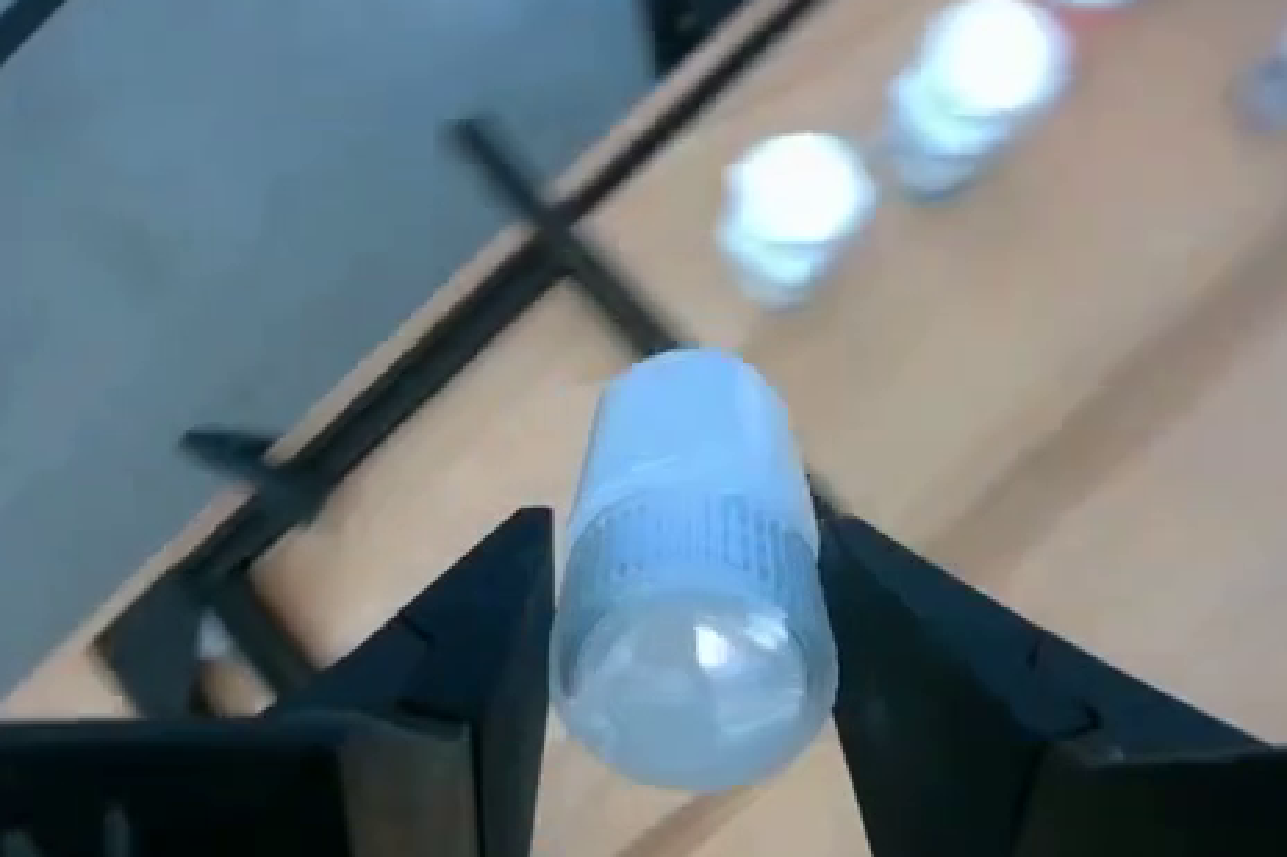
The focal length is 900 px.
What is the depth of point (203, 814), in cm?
3.5
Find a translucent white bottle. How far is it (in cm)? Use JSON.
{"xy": [694, 661], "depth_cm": 8.4}
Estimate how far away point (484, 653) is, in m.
0.070
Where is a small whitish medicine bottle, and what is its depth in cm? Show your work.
Pixel: (983, 81)
Endpoints: (923, 44), (1012, 137)
Span in pixels = √((1012 − 923)² + (137 − 44)²) = 129 px
Actual span ≈ 4.5 cm
Depth = focal length × actual span / span in pixels = 900 × 4.5 / 129 = 31.4 cm
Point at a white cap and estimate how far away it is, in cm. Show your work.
Pixel: (797, 178)
Endpoints: (801, 134), (801, 242)
Span in pixels = 242 − 134 = 108 px
Actual span ≈ 3.7 cm
Depth = focal length × actual span / span in pixels = 900 × 3.7 / 108 = 30.8 cm
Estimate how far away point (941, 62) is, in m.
0.299
